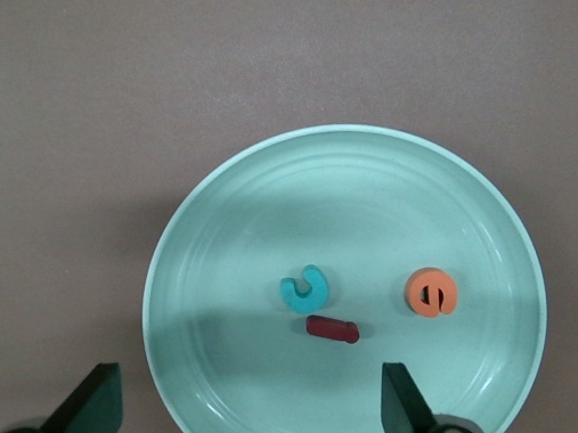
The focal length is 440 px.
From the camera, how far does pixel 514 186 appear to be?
23.3cm

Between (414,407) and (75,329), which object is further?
(75,329)

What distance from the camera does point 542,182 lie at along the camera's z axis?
0.23 m

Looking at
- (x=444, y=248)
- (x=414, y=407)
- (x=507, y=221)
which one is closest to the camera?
(x=414, y=407)

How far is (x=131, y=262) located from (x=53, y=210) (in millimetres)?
51

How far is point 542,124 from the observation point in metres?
0.23

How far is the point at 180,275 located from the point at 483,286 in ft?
0.52

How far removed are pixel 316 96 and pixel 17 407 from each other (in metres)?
0.25

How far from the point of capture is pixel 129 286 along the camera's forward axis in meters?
0.24

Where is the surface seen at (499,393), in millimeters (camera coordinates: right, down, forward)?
(108, 91, 230)

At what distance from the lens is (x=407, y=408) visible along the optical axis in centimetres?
12.1

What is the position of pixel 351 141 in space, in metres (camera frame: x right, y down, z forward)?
(0.030, -0.036, 0.213)

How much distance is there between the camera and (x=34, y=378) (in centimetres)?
25.3

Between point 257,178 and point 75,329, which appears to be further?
point 75,329

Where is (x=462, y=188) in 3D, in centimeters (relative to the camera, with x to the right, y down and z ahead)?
(8.4, -1.4, 21.6)

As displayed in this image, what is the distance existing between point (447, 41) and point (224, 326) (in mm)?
189

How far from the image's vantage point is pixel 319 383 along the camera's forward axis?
0.807 feet

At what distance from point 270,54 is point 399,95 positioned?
0.07 meters

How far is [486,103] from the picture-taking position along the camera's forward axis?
22.7 cm

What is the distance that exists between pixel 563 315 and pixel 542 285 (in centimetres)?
4.7

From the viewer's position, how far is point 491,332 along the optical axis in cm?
23.4

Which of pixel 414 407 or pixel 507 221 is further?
pixel 507 221

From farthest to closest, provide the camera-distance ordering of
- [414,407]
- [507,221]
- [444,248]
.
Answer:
[444,248]
[507,221]
[414,407]
